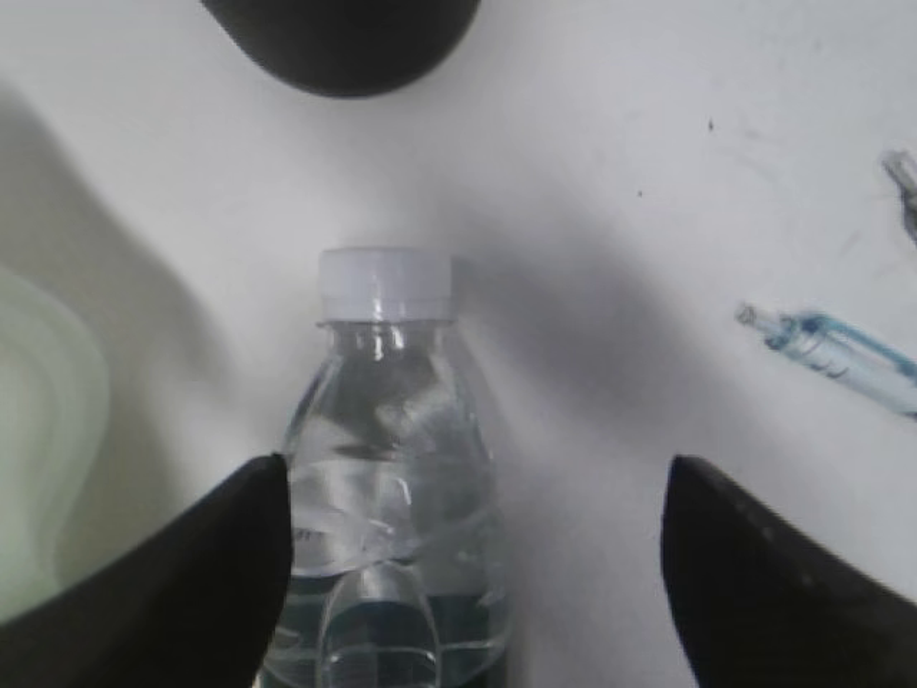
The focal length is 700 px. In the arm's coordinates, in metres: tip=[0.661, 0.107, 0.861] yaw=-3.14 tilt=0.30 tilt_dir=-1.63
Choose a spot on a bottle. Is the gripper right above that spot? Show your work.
Bottle: pixel (341, 49)
Spot straight below the gripper: (464, 423)
Gap right in the picture ~ -0.029 m
Gap up in the picture ~ 0.093 m
Picture right, in the arm's axes = (cos(yaw), sin(yaw)) = (cos(-3.14), sin(-3.14)) = (-1.000, -0.002)
Picture up, in the arm's axes = (-sin(yaw), cos(yaw)) = (0.002, -1.000)
Move = gap right * picture right + gap up * picture up = -0.029 * (-1.000, -0.002) + 0.093 * (0.002, -1.000) = (0.029, -0.093) m
Goal = tip + move = (0.661, 0.107) + (0.029, -0.093) = (0.690, 0.014) m
Length of the move = sqrt(0.029**2 + (-0.093)**2) = 0.097 m
Lined up (within 0.02 m)? 0.097 >= 0.02, so no
